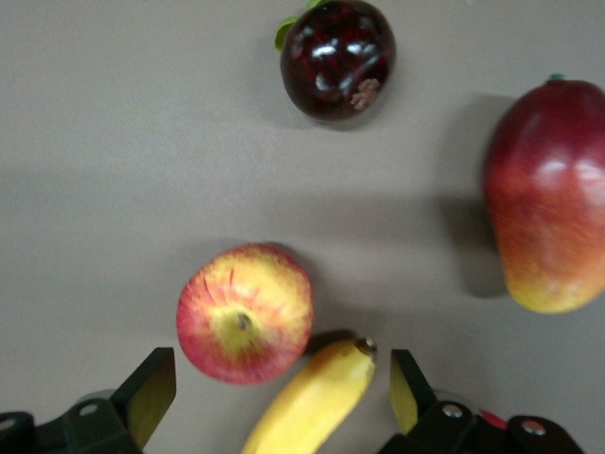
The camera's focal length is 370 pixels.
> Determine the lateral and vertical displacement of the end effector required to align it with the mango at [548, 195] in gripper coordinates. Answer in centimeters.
The in-plane displacement from the gripper axis to the mango at [548, 195] amounts to 12.7 centimeters to the right and 7.8 centimeters up.
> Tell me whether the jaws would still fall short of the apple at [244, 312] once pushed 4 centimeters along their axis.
Nope
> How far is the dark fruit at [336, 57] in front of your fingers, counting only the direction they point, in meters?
The dark fruit at [336, 57] is 0.027 meters ahead.
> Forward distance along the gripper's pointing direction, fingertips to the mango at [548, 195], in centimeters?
The mango at [548, 195]: 1.7 centimeters.
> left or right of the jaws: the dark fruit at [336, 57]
I'm going with right.
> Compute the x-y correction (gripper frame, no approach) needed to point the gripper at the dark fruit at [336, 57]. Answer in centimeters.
Move the gripper 2.5 centimeters to the right and 14.5 centimeters up.
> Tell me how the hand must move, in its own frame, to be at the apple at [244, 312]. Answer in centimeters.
The TCP reaches the apple at [244, 312] after a tool-frame translation of 2.0 centimeters to the left, 2.1 centimeters up and 1.8 centimeters forward.
